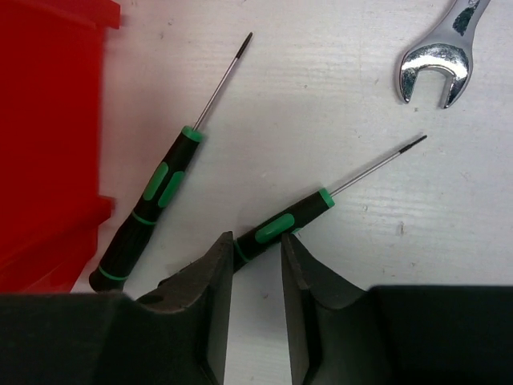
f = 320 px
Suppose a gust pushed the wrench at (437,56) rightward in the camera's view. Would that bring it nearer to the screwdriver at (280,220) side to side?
no

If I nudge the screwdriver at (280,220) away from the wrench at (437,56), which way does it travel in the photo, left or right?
left

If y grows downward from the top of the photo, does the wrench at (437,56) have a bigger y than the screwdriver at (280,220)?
no

